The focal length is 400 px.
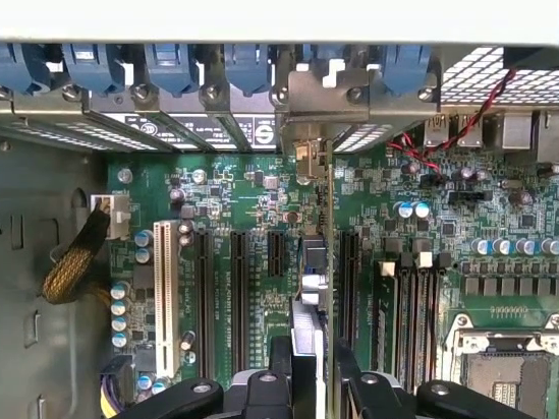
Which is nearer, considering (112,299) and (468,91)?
(468,91)

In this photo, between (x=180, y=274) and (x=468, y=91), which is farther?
(x=180, y=274)

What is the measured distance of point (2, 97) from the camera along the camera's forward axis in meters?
0.115

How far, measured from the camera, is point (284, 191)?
0.742ft

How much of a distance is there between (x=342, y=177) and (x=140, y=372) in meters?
0.161

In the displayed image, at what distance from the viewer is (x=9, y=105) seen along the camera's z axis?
4.53 inches

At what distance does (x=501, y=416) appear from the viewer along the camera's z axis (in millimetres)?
86

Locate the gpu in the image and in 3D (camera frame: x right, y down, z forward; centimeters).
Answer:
[308, 330], at (1.0, 4.2, 13.6)

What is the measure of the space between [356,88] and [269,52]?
0.028 m

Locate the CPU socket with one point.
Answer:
(509, 369)

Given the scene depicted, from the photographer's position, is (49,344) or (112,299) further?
(112,299)

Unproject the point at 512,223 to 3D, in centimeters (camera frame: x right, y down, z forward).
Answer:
(13.3, 0.8, 22.7)

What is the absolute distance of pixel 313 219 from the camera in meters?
0.227

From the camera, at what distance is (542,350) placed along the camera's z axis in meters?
0.229

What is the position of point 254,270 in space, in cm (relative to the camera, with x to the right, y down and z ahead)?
(-1.4, 3.5, 22.8)

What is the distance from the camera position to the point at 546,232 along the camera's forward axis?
22.8 cm

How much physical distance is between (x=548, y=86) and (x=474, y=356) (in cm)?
15.0

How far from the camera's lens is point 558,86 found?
158mm
